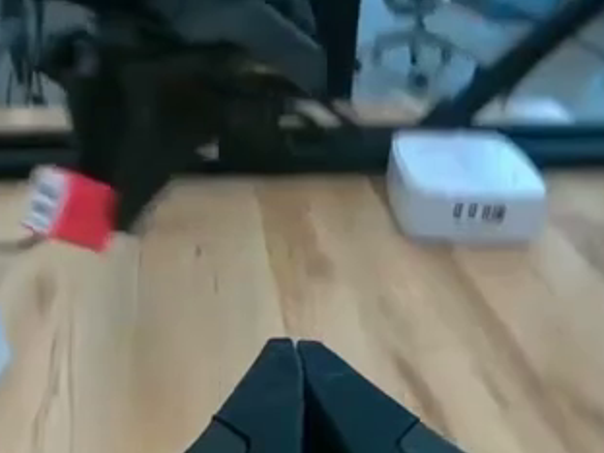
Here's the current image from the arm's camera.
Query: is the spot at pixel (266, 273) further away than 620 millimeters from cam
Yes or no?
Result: No.
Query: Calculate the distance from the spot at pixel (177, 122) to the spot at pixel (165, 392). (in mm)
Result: 137
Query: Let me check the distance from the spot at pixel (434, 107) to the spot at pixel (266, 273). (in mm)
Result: 239
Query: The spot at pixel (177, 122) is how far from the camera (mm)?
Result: 294
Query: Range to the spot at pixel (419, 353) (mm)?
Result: 361
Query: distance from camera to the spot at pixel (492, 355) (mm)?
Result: 364
